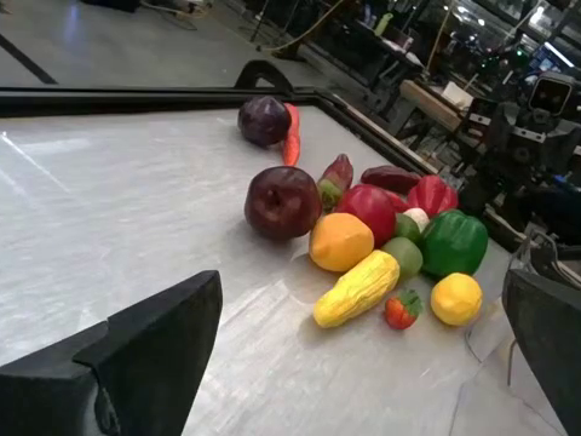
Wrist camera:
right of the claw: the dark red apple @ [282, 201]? no
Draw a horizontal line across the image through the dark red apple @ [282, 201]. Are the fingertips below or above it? below
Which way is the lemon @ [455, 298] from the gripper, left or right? right
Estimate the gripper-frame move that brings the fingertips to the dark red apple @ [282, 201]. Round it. left by 5 cm / down by 4 cm / forward by 23 cm
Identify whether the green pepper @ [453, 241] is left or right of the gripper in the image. right
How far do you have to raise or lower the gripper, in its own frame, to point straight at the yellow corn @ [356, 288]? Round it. down by 11 cm
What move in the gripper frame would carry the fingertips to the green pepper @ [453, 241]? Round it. right by 13 cm / down by 11 cm / forward by 31 cm
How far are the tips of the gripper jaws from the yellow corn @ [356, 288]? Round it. 22 cm
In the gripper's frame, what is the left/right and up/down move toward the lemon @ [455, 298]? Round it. right by 12 cm / down by 15 cm
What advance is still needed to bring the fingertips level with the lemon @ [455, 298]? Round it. 24 cm
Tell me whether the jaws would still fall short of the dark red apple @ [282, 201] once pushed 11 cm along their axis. yes
